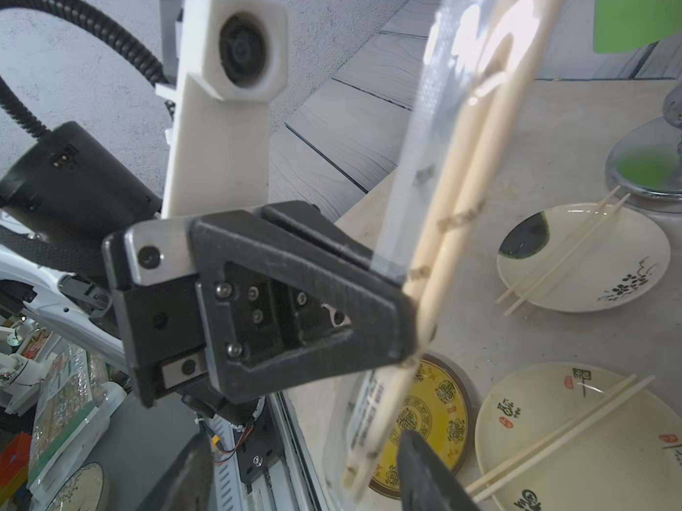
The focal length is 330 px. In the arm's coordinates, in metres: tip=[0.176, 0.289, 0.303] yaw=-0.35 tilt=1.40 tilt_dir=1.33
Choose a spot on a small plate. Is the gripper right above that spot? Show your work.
Small plate: at (616, 266)
Spot straight below the gripper: (334, 458)
Offset right in the picture ≈ 0.204 m
Offset up in the picture ≈ 0.220 m
Picture right, in the arm's axes = (cos(yaw), sin(yaw)) = (cos(-0.35), sin(-0.35)) = (0.939, -0.343)
Picture up, in the arm's axes = (-sin(yaw), cos(yaw)) = (0.343, 0.939)
Move = offset right × picture right + offset up × picture up = 0.204 × (0.939, -0.343) + 0.220 × (0.343, 0.939) = (0.267, 0.137) m
New position = tip + move = (0.176, 0.289) + (0.267, 0.137) = (0.443, 0.426) m
Distance to move = √(0.267² + 0.137²) = 0.300 m
Lined up (within 0.02 m)? 0.300 ≥ 0.02, so no
